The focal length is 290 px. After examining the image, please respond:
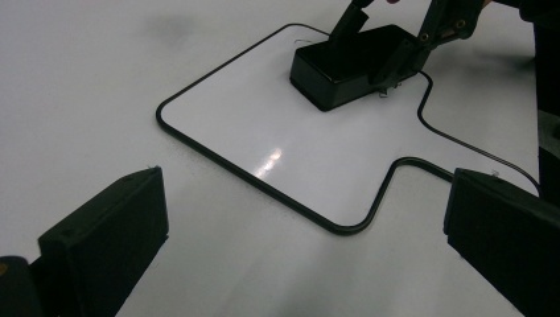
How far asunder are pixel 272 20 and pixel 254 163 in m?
0.212

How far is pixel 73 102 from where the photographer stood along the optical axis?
20.6 centimetres

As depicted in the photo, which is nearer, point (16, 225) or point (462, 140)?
point (16, 225)

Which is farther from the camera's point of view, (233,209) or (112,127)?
(112,127)

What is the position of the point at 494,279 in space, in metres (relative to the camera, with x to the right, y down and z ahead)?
(0.055, 0.031, 0.073)

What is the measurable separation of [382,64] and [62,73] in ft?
0.833

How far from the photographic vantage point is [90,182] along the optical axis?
16.5cm

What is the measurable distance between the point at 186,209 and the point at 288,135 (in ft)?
0.277

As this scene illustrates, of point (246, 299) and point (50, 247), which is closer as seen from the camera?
point (50, 247)

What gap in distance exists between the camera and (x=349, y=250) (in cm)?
15.4

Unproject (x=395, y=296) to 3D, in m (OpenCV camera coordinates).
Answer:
(0.057, 0.068, 0.141)

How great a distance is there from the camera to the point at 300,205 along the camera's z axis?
165 millimetres

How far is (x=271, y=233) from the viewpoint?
15.6cm

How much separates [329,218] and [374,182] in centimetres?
4.2

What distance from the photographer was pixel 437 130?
221 millimetres

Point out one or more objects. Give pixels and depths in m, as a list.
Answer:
- eraser (344, 65): 0.221 m

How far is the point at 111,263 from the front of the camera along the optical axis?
63 mm

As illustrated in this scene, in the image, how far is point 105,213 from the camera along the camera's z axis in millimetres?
62
